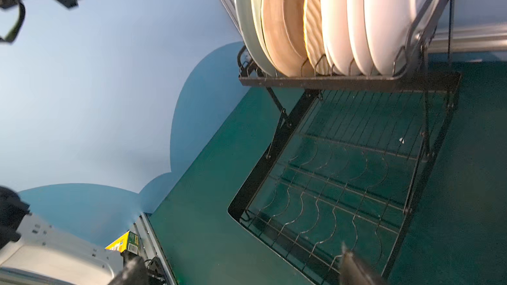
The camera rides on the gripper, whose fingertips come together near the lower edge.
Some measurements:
can u tell if the cream plate at (282,53) is left or right of gripper right
What distance along the pointing axis separates the jaws from the cream plate at (282,53) (centimeters)? 24.0
Horizontally speaking, is the black dish rack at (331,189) right of the tool tip? Return a boolean. True
Looking down the gripper's axis, how far ahead of the tips is the black dish rack (centimeters)? 29.2
